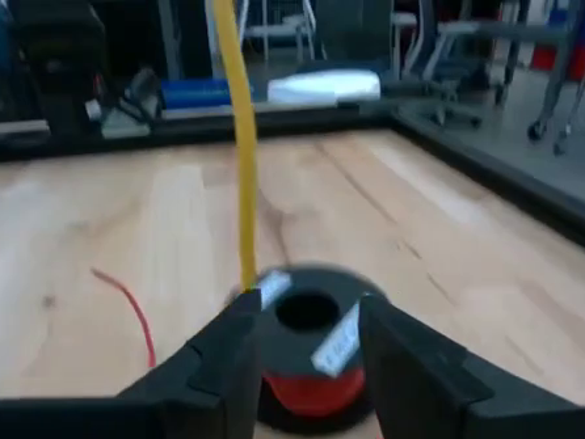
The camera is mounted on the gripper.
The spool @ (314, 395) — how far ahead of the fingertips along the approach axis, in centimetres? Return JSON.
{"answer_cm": 1.7}
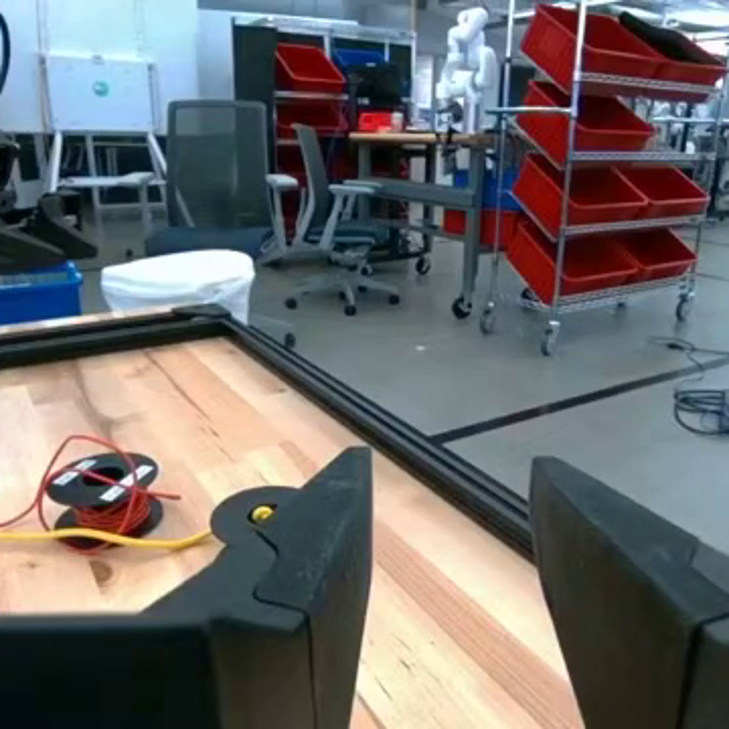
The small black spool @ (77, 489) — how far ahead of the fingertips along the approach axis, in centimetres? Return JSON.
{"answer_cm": 25.8}
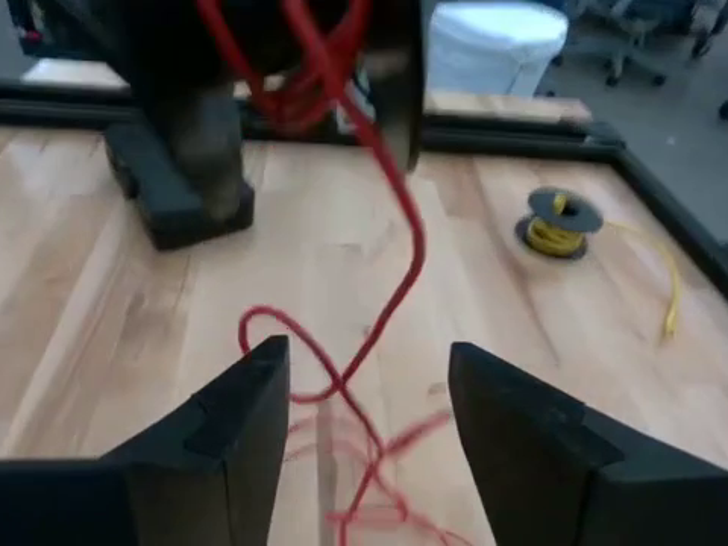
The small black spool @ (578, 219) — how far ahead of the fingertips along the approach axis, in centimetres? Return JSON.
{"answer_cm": 33.0}
